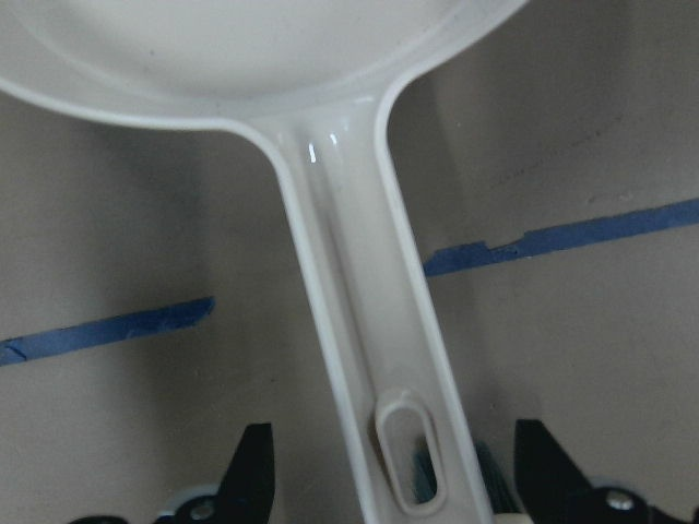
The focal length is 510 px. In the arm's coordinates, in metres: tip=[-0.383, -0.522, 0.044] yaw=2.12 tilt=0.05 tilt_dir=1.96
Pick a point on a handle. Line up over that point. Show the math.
Handle: at (389, 371)
Going straight down, the gripper lands at: (391, 445)
Offset right in the picture ≈ -0.003 m
Offset up in the picture ≈ 0.031 m
Picture right, in the arm's axes = (cos(yaw), sin(yaw)) = (cos(2.12), sin(2.12)) = (-0.522, 0.853)
Picture up, in the arm's axes = (-sin(yaw), cos(yaw)) = (-0.853, -0.522)
Move = offset right × picture right + offset up × picture up = -0.003 × (-0.522, 0.853) + 0.031 × (-0.853, -0.522) = (-0.025, -0.019) m
New position = tip + move = (-0.383, -0.522) + (-0.025, -0.019) = (-0.408, -0.541) m
Length of the move = √((-0.025)² + (-0.019)²) = 0.031 m
Lined up before moving (within 0.02 m)? 0.031 ≥ 0.02, so no
